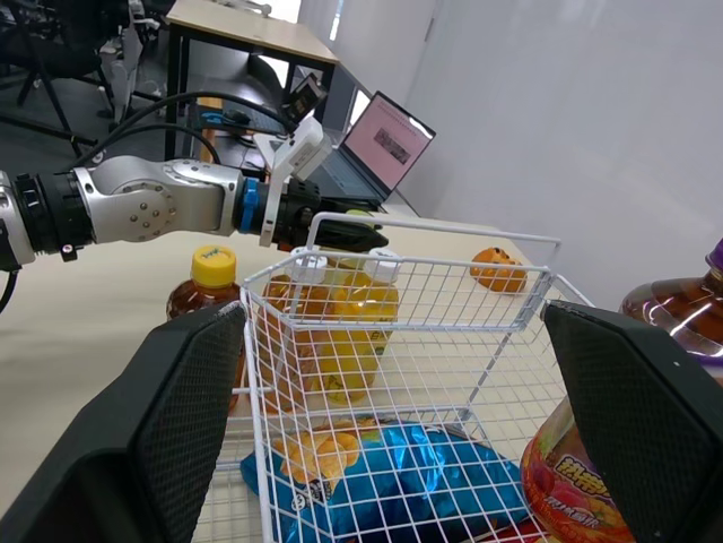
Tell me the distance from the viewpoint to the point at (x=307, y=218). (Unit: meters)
0.386 m
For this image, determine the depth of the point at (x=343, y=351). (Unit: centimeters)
38.2 cm
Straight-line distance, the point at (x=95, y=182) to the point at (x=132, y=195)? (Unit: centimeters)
2.9 cm
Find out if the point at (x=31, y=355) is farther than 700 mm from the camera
No
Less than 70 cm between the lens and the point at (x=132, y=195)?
Yes
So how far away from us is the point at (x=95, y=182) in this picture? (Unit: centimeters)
32.4 cm
